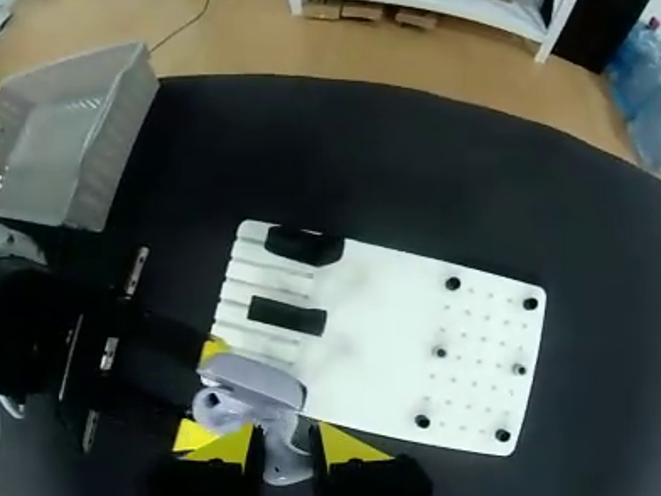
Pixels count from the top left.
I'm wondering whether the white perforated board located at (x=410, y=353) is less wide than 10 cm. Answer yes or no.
No
